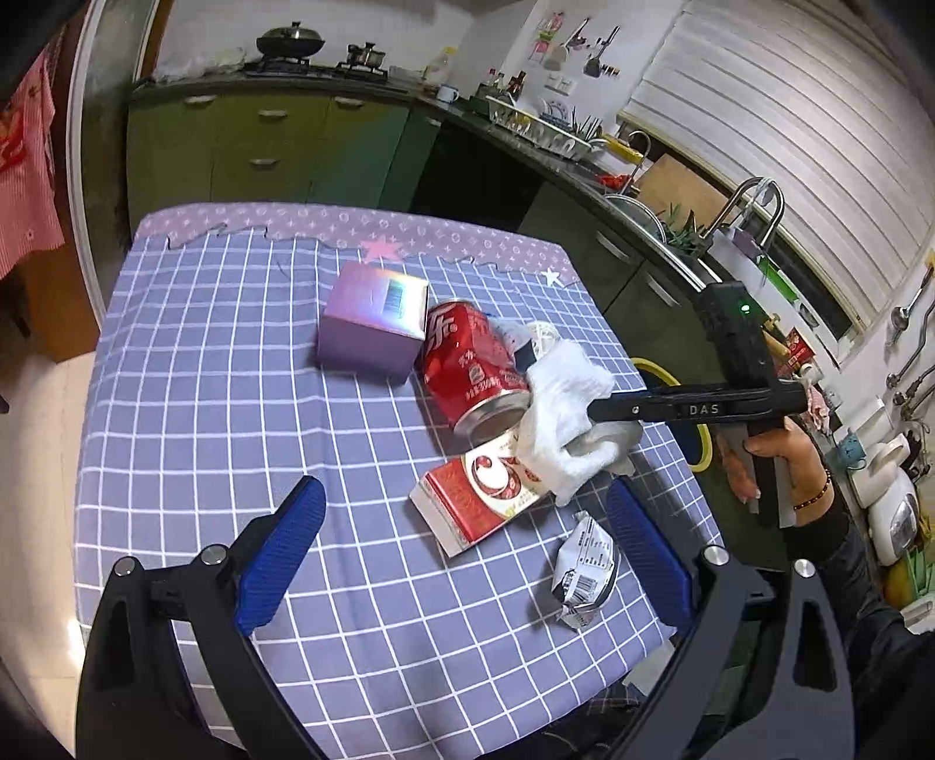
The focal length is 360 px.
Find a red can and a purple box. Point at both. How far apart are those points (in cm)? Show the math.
Red can: at (475, 383), depth ≈ 24.7 cm
Purple box: at (371, 325), depth ≈ 25.0 cm
Offset across the image ≈ 8.5 cm
Depth offset = 25.0 - 24.7 = 0.3 cm
Total distance = √(offset across the image² + depth offset²) = √(8.5² + 0.3²) = 8.5 cm
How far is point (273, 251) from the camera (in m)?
0.327
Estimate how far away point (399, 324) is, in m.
0.259
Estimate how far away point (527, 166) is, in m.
0.964
